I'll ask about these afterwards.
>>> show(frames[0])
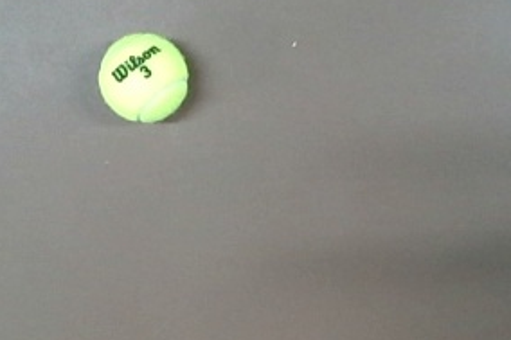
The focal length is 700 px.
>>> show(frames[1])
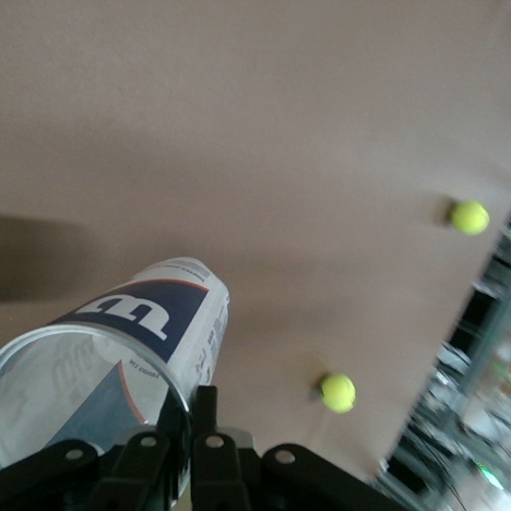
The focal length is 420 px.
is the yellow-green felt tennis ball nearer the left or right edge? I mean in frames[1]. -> right
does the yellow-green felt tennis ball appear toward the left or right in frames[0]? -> left
